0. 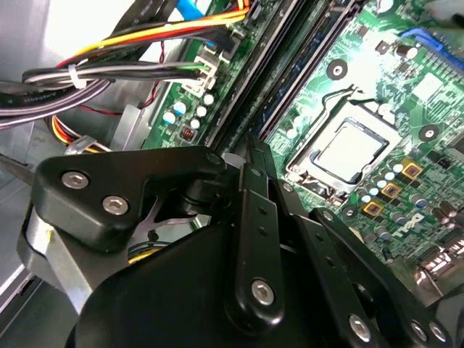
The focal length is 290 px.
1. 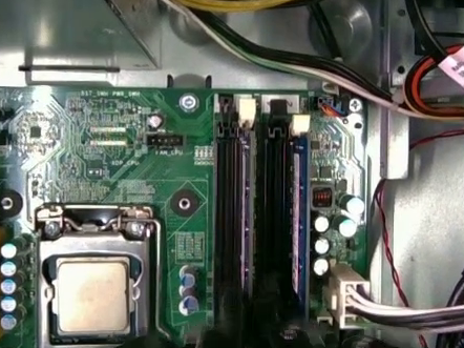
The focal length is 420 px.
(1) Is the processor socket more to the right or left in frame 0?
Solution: right
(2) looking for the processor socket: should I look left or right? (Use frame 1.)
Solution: left
